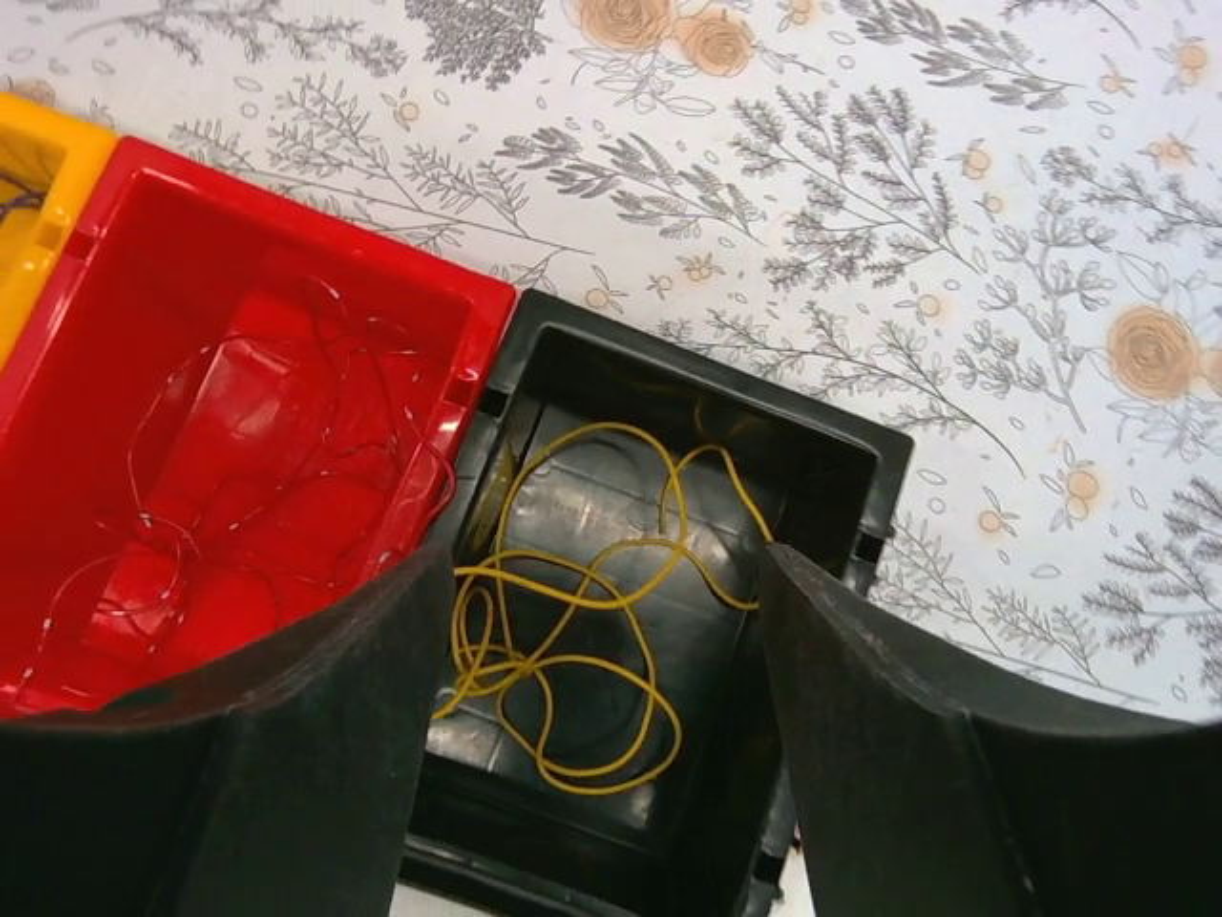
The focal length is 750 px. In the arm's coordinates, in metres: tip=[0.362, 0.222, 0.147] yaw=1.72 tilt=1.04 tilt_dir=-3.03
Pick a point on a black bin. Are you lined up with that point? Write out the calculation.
Black bin: at (694, 841)
Spot straight below the gripper: (586, 578)
Gap right in the image ≈ 0.036 m
Gap up in the image ≈ -0.085 m
Image right, in the arm's axes = (cos(yaw), sin(yaw)) = (cos(1.72), sin(1.72)) = (-0.149, 0.989)
Image up, in the arm's axes = (-sin(yaw), cos(yaw)) = (-0.989, -0.149)
Move = gap right * image right + gap up * image up = 0.036 * (-0.149, 0.989) + (-0.085) * (-0.989, -0.149) = (0.079, 0.048) m
New position = tip + move = (0.362, 0.222) + (0.079, 0.048) = (0.441, 0.270) m
Distance to move = sqrt(0.079^2 + 0.048^2) = 0.092 m
Lined up (within 0.02 m)? 0.092 >= 0.02, so no
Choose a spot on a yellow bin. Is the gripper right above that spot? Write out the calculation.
Yellow bin: at (52, 153)
Spot straight below the gripper: (586, 578)
Gap right in the image ≈ -0.156 m
Gap up in the image ≈ 0.117 m
Image right, in the arm's axes = (cos(yaw), sin(yaw)) = (cos(1.72), sin(1.72)) = (-0.149, 0.989)
Image up, in the arm's axes = (-sin(yaw), cos(yaw)) = (-0.989, -0.149)
Move = gap right * image right + gap up * image up = -0.156 * (-0.149, 0.989) + 0.117 * (-0.989, -0.149) = (-0.092, -0.172) m
New position = tip + move = (0.362, 0.222) + (-0.092, -0.172) = (0.270, 0.050) m
Distance to move = sqrt((-0.092)^2 + (-0.172)^2) = 0.195 m
Lined up (within 0.02 m)? 0.195 >= 0.02, so no
